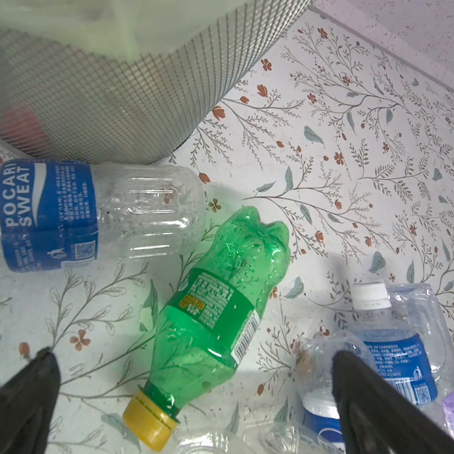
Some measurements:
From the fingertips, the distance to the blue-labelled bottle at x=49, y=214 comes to 11 cm.
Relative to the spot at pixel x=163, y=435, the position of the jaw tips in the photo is higher.
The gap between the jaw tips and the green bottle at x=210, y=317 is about 8 cm.
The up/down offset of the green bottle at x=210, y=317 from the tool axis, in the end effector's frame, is 5 cm down.
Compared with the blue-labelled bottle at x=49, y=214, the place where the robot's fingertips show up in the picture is lower.
